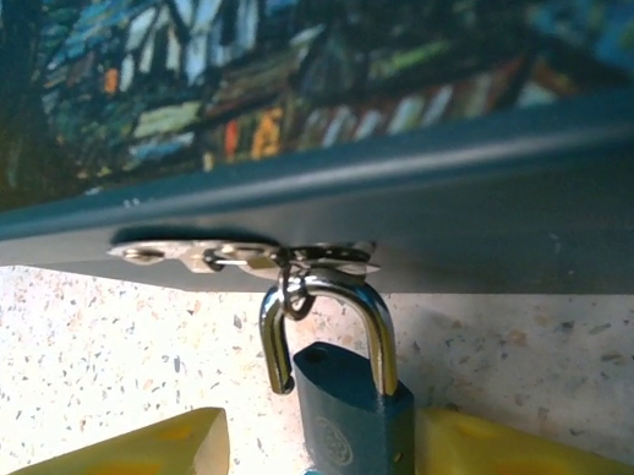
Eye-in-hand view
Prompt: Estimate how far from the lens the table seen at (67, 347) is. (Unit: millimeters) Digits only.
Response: 179

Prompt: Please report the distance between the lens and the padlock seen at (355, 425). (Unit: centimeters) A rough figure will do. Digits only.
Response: 8

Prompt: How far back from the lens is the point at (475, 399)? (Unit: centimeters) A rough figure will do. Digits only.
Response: 9

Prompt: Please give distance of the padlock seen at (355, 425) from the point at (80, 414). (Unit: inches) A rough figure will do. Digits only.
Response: 5

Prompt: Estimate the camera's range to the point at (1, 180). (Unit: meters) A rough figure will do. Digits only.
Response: 0.06

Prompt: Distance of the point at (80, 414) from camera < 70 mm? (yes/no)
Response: No.

